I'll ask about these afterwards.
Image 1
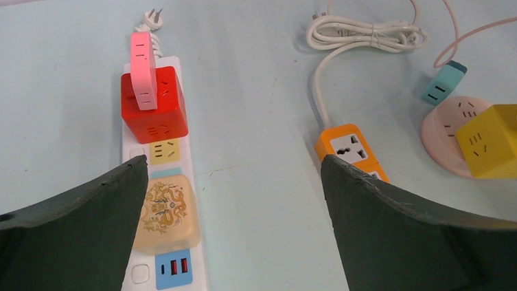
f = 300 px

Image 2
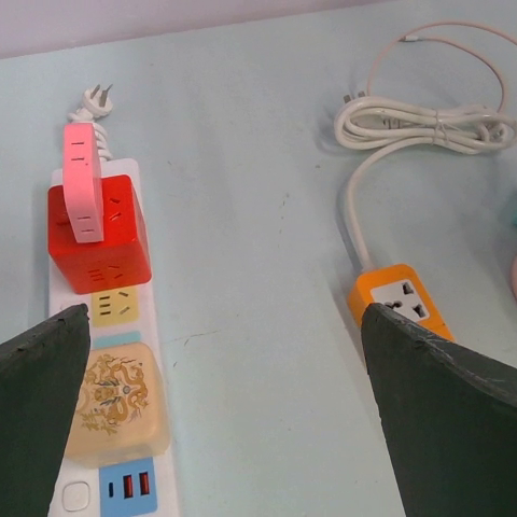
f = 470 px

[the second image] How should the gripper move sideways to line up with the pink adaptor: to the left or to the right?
Left

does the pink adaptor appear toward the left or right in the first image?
Left

